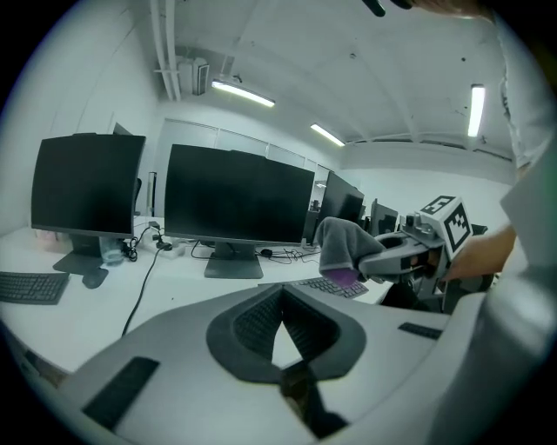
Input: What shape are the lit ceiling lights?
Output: They are long, thin rectangles.
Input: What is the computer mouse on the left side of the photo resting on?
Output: It is resting on the white desk.
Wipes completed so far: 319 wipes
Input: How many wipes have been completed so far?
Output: 319 wipes
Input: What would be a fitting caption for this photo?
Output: A gripper's view of a bright office with computers on white desks.
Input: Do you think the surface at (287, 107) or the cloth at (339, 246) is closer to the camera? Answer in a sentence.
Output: When the surface at (287, 107) and the cloth at (339, 246) are compared by distance to the camera, the closer is the cloth at (339, 246).
